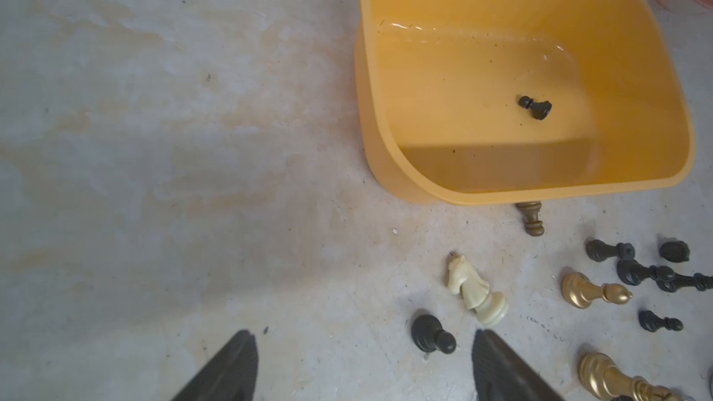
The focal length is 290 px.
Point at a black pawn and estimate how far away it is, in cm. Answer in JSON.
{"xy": [431, 339], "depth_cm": 17.6}
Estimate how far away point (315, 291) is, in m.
0.179
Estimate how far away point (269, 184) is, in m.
0.186
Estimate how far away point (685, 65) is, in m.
0.337
